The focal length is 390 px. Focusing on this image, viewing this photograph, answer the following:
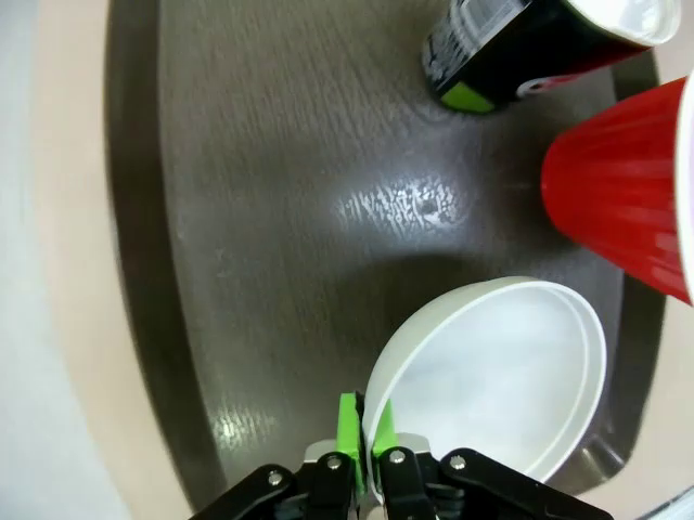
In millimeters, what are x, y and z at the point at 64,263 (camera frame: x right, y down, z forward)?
(-143, -2, 171)

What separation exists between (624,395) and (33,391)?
0.39 m

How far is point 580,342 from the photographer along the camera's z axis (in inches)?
6.00

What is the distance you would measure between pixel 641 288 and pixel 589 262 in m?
0.04

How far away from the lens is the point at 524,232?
7.62 inches

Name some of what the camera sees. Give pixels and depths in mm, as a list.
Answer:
- bowl (499,379): 164 mm
- tray (270,217): 177 mm

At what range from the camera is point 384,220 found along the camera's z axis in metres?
0.18

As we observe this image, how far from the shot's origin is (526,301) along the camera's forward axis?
15.2 cm

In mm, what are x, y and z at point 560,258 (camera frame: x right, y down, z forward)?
(124, -6, 197)

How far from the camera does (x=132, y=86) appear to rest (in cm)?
15.7

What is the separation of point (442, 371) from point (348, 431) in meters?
0.06

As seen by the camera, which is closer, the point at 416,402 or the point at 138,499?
the point at 416,402

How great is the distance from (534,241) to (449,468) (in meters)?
0.14

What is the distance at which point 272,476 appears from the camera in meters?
0.10

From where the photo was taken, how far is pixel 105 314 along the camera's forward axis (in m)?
0.18

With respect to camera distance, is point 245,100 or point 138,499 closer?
point 245,100

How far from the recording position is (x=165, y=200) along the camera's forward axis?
17.1 centimetres
